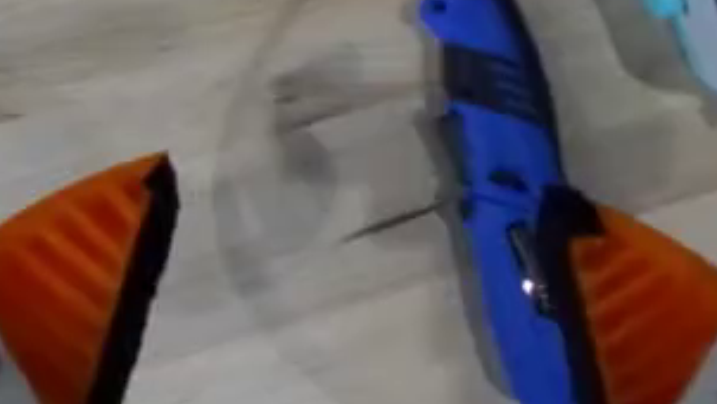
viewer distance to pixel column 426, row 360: 17.1 inches
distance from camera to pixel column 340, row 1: 16.3 inches
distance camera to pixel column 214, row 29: 16.3 inches
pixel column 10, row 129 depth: 16.4 inches
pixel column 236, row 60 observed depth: 16.4 inches
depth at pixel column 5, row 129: 16.4 inches
